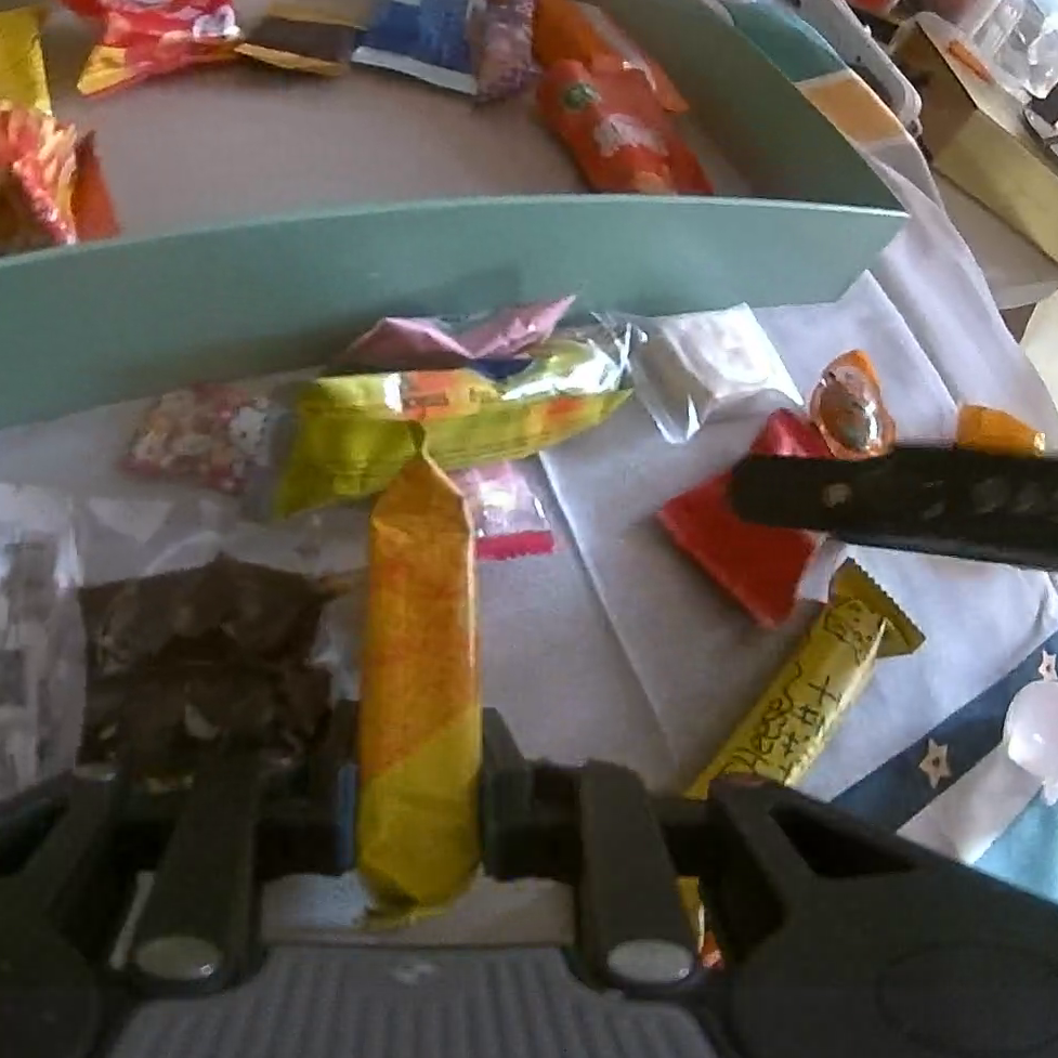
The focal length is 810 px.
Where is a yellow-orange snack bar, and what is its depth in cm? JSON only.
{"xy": [417, 839], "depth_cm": 11.0}
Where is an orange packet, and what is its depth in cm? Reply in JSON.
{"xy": [579, 33], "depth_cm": 32.9}
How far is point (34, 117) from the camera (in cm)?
17.5
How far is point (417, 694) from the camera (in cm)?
12.3
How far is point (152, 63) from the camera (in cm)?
25.9
